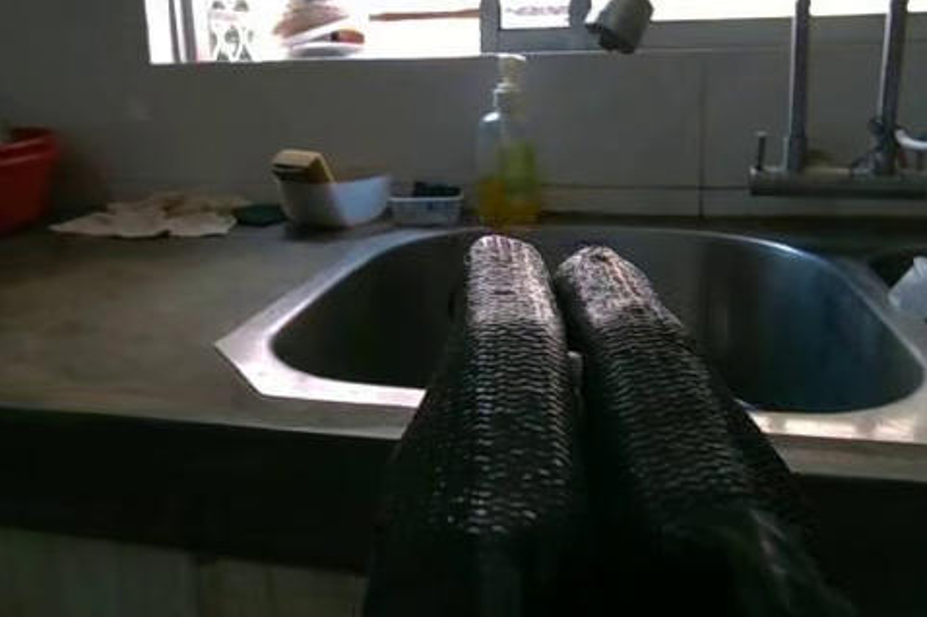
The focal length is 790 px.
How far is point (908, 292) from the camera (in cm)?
56.4
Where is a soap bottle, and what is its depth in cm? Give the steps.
Position in the image: (511, 200)
Endpoints: (509, 55), (509, 224)
Span in pixels = 224 - 55 = 169 px
Actual span ≈ 18.7 cm
Distance from the camera = focal length × actual span / span in pixels = 790 × 18.7 / 169 = 87.4 cm
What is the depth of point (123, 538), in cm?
45.0
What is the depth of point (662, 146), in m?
0.90
